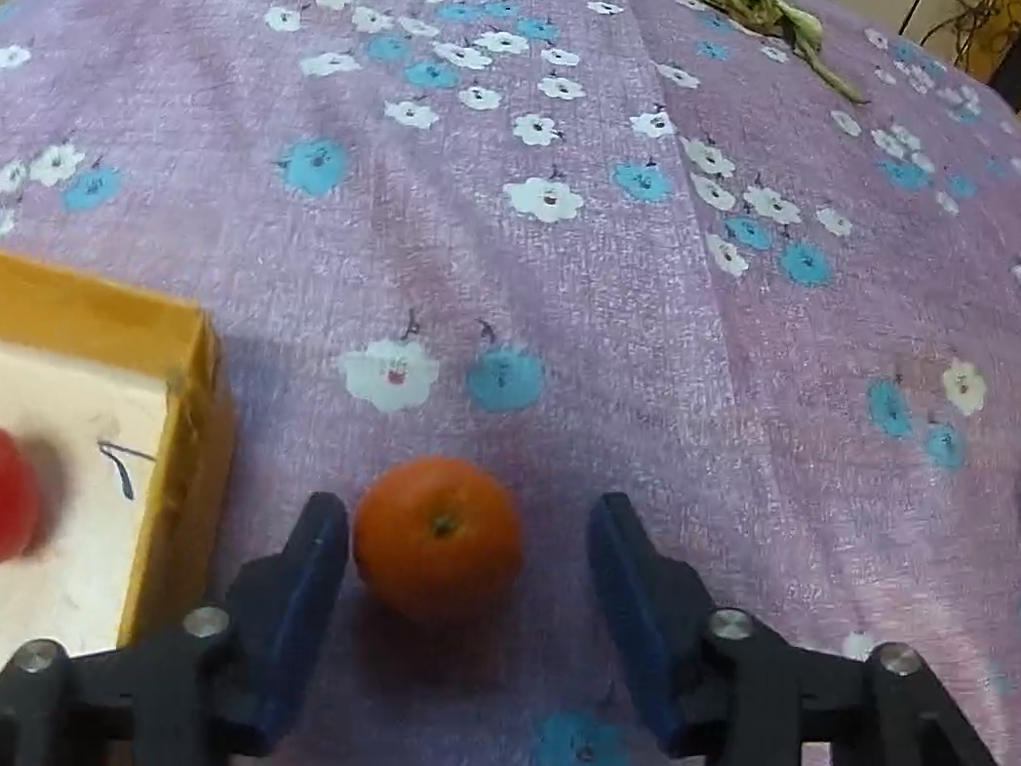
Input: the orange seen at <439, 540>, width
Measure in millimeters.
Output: 33 millimeters
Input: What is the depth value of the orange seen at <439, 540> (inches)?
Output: 4.3 inches
